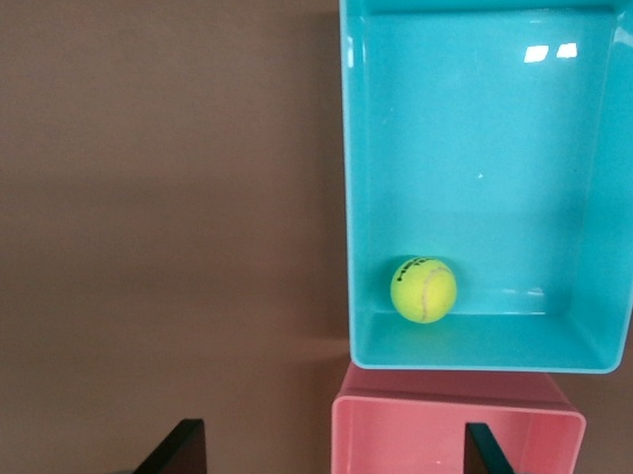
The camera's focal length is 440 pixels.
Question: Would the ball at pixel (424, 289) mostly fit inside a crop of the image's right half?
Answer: yes

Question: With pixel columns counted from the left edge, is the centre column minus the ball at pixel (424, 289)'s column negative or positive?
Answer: negative

